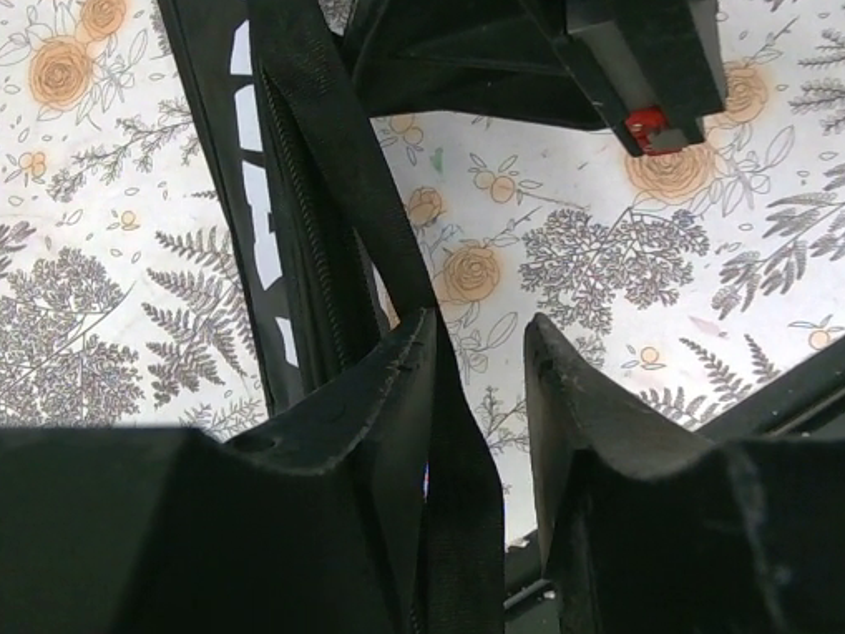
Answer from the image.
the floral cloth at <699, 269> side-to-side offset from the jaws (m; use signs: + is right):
0.098
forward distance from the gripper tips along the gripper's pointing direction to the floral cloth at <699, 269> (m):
0.098
